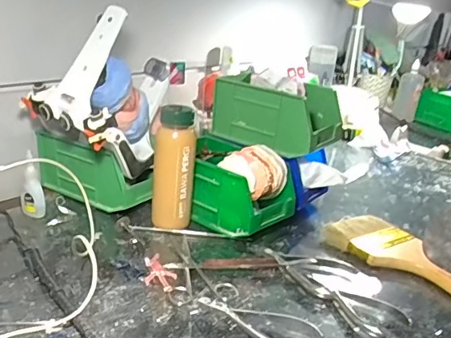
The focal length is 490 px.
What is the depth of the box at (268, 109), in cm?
71.2
